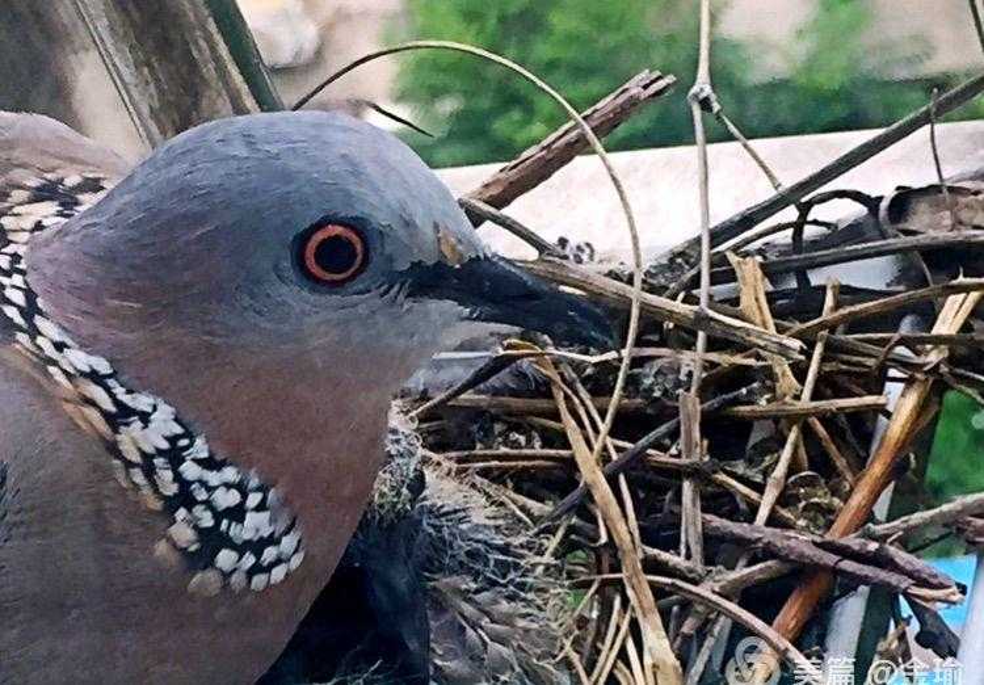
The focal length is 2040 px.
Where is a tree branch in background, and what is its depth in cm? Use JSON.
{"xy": [567, 143], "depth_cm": 21.9}
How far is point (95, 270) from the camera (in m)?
0.14
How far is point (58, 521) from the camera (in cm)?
14.2
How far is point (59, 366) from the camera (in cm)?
14.5
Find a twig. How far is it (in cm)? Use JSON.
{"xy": [623, 545], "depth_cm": 20.0}
